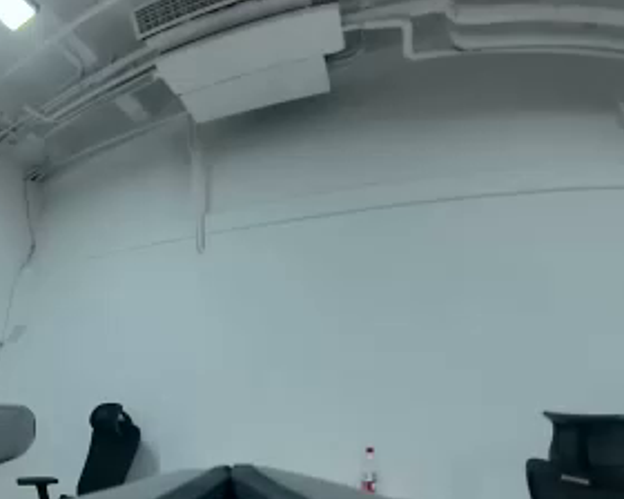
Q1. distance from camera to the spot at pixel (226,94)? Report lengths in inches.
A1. Roughly 71.4in from the viewpoint.

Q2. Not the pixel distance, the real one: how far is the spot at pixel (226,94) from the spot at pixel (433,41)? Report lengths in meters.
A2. They're about 1.139m apart.

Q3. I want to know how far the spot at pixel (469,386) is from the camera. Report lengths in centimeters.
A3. Roughly 137.3cm.

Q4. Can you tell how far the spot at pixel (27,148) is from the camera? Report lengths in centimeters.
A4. 203.2cm from the camera.

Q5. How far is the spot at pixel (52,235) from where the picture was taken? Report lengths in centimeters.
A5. Around 216.2cm.

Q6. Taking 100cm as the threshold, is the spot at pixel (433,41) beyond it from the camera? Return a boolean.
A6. true

